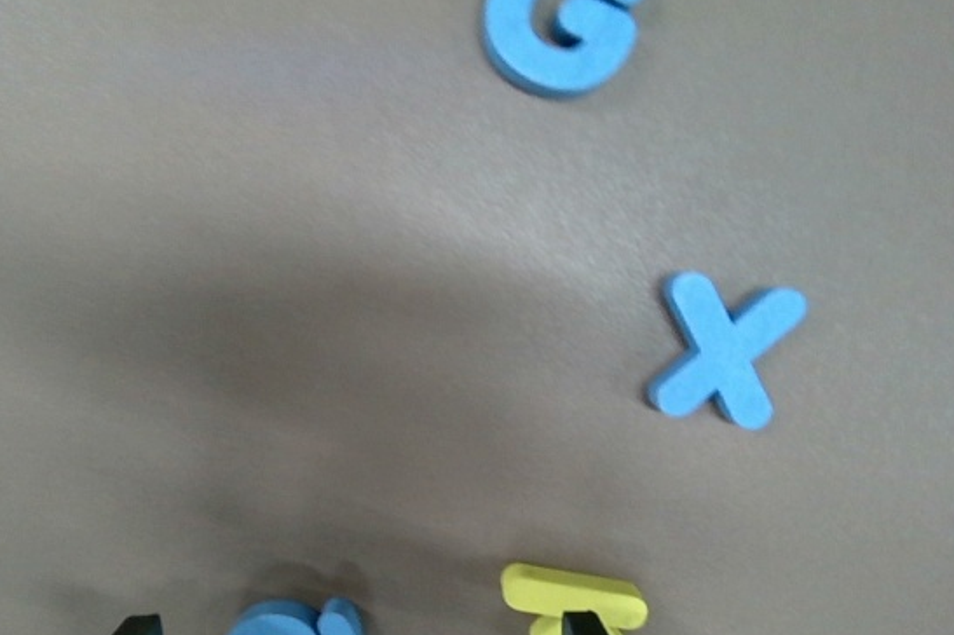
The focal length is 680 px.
Question: Could you tell me how far to the left or right the blue letter at (592,30) is from the fingers, in cm?
Answer: 4.8 to the right

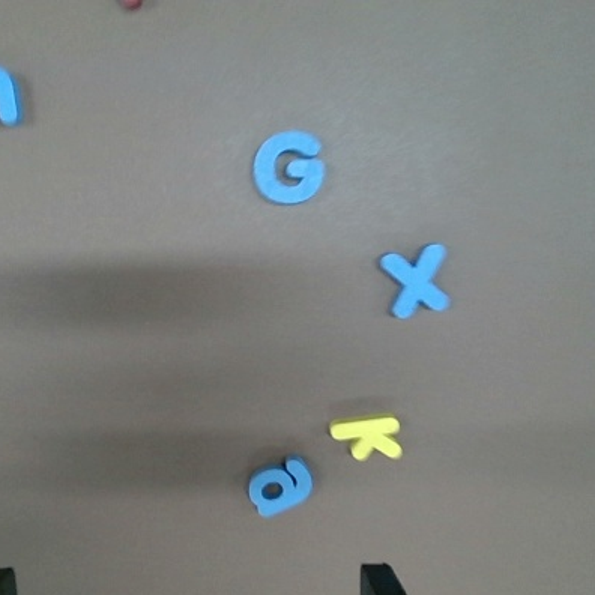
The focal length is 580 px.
Question: Could you tell me how far to the left or right the blue letter at (304,169) is from the fingers, in cm?
Answer: 4.6 to the right

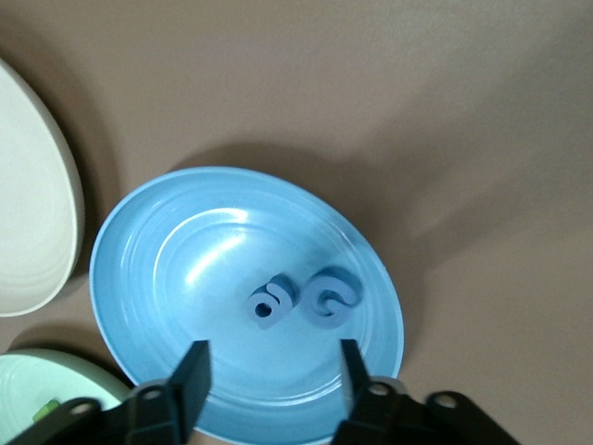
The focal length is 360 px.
Question: Could you tell me how far to the left or right the blue plate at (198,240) is from the fingers, in cm?
Answer: 5.2 to the left

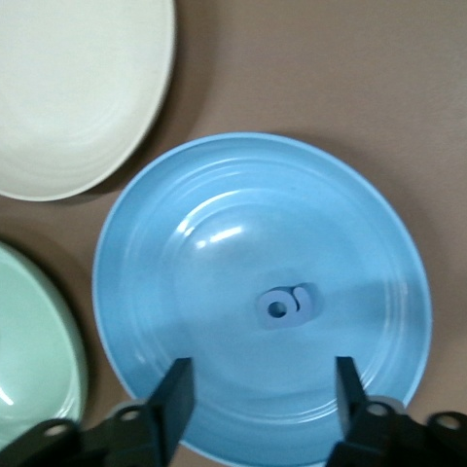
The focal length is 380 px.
Question: Could you tell me how far to the left or right the blue plate at (253,258) is from the fingers, in cm?
Answer: 1.0 to the left

